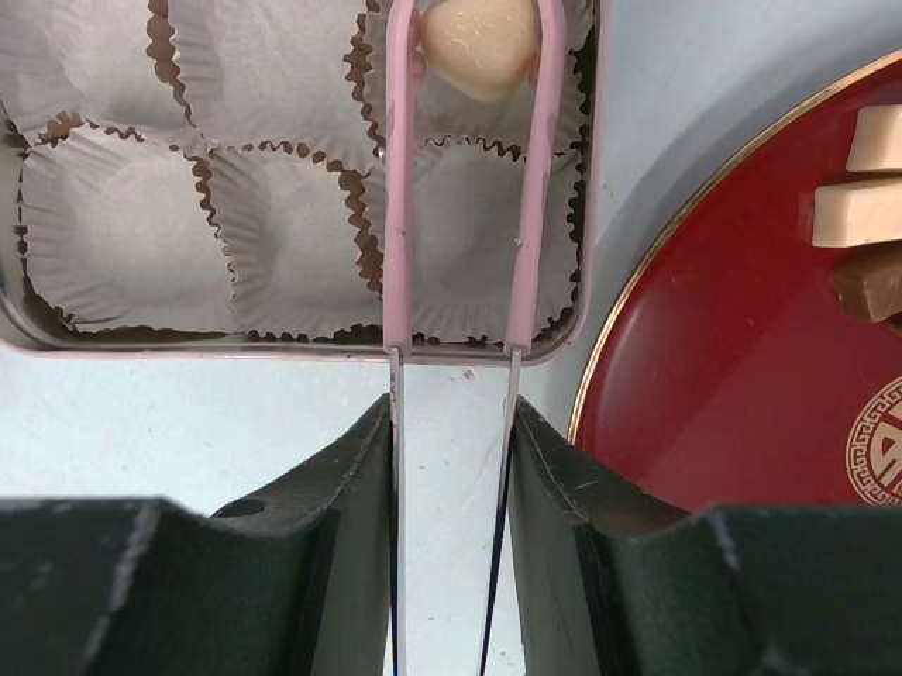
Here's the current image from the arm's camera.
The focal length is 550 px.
1. Between saying the paper cup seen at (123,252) is on the photo's right and saying it is on the photo's left, which is the mistake, the second or the first?
the first
2. From the wrist camera's view, on which side of the gripper, left or right, could another object sit while sharing the paper cup's side?
left
3. Which side edge, left or right, would the red plate seen at (734,390) leave the frame through if it took the shortest horizontal path out?
right
